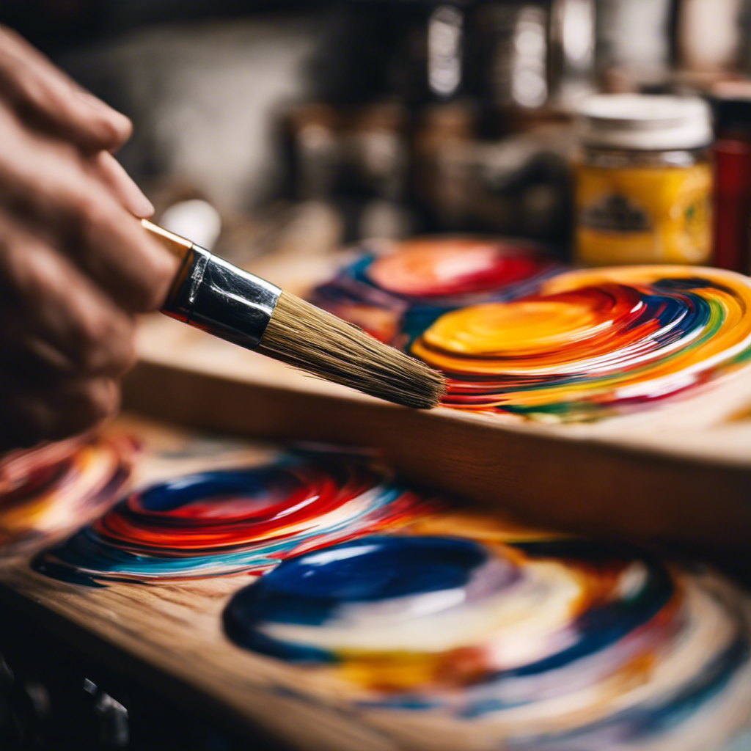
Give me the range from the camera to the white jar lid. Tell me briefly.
Around 48.1 centimeters.
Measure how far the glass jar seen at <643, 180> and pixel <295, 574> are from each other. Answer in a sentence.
It's about 23.2 centimeters.
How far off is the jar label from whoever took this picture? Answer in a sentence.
The camera is 48.8 centimeters from the jar label.
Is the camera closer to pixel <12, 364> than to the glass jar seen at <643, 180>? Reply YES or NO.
YES
